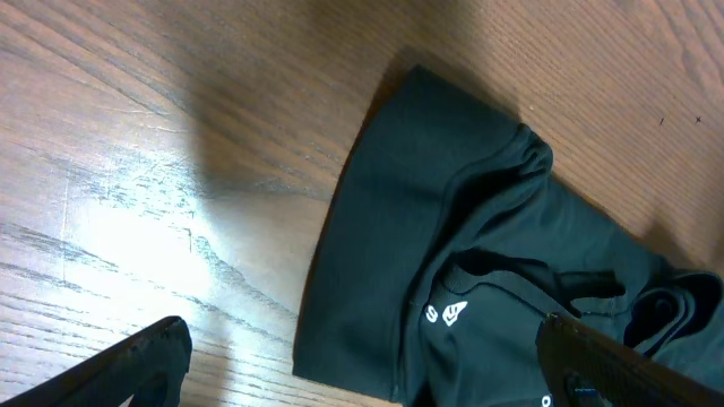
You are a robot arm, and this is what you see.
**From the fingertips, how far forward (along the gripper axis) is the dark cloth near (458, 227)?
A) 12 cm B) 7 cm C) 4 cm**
A

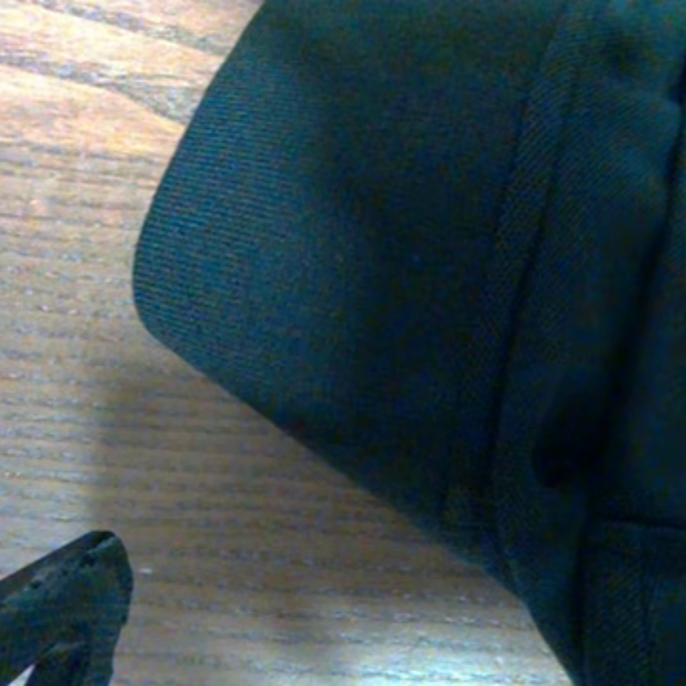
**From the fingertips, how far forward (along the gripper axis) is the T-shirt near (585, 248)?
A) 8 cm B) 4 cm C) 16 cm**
B

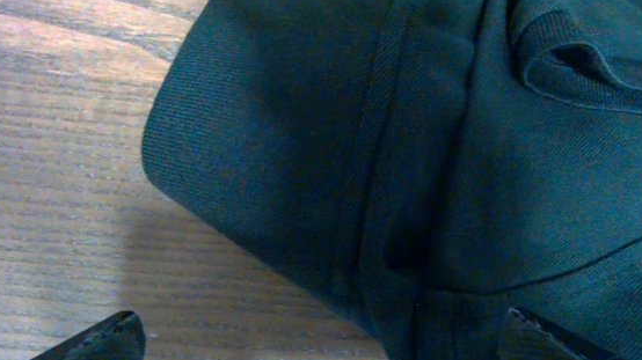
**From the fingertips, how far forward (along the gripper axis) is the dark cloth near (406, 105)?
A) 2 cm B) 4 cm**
B

